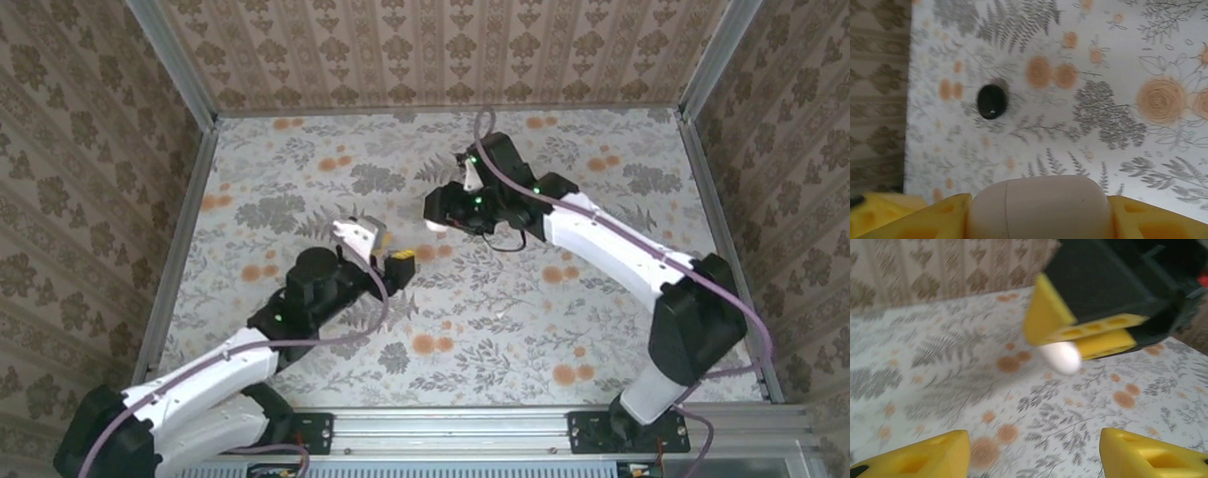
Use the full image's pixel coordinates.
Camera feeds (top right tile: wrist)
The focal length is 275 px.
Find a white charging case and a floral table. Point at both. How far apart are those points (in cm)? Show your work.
White charging case: pixel (1035, 206), depth ≈ 7.2 cm
Floral table: pixel (1147, 42), depth ≈ 24.7 cm
Difference in the image plane ≈ 13.1 cm
Depth difference = 24.7 − 7.2 = 17.5 cm
Straight-line distance = √(difference in the image plane² + depth difference²) = √(13.1² + 17.5²) = 21.9 cm
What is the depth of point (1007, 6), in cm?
36.8
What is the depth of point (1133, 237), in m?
0.064
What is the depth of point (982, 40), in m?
0.406
